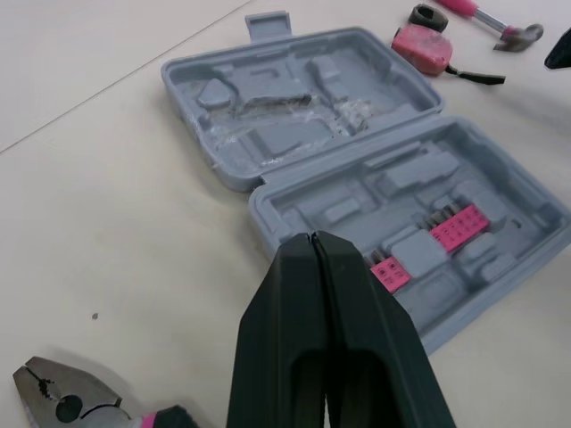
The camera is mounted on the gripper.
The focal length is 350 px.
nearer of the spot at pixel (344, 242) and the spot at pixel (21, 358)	the spot at pixel (344, 242)
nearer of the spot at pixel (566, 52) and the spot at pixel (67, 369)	the spot at pixel (67, 369)
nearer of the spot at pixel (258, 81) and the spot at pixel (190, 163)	the spot at pixel (190, 163)
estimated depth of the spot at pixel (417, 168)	248 millimeters
